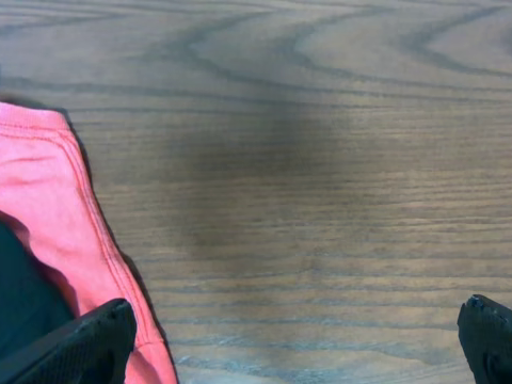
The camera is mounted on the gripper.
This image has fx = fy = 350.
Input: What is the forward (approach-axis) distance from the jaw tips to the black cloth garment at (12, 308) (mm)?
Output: 78
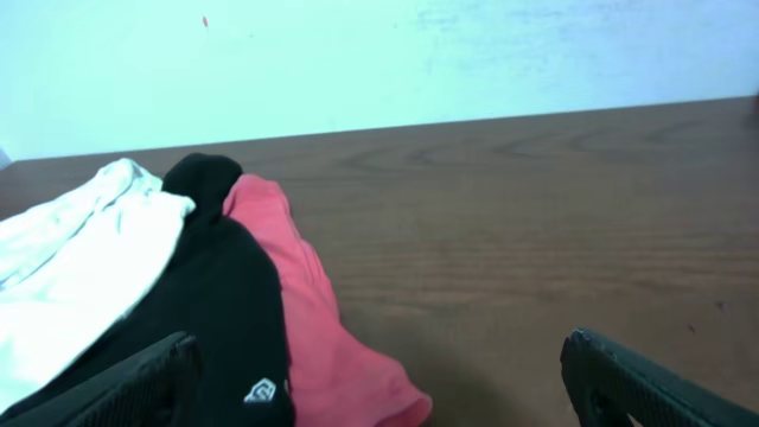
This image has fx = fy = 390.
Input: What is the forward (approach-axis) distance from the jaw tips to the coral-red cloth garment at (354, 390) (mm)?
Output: 95
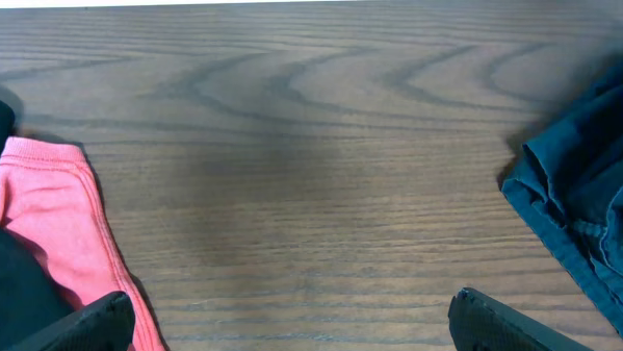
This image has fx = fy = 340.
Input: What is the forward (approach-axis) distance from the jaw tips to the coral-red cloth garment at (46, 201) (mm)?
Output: 147
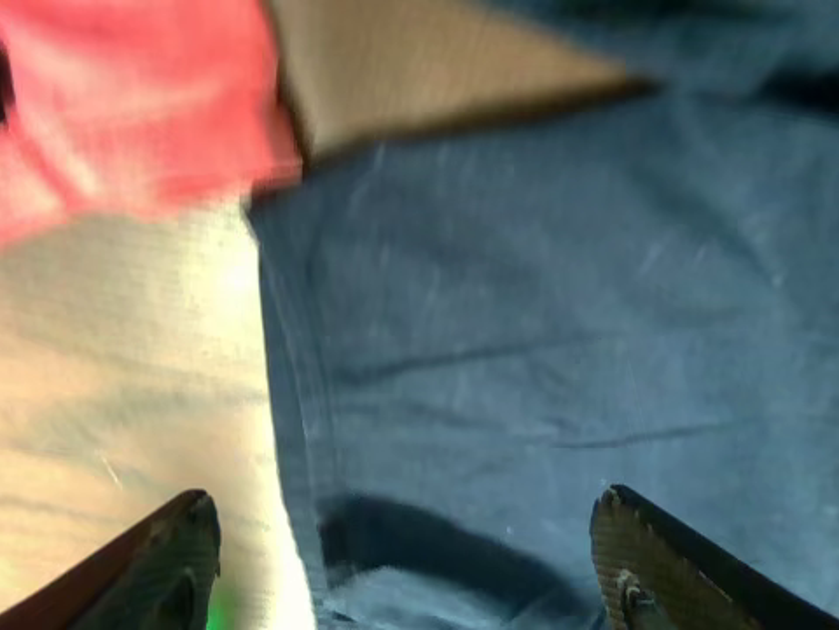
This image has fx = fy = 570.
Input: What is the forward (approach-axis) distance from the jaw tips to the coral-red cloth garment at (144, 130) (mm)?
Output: 97
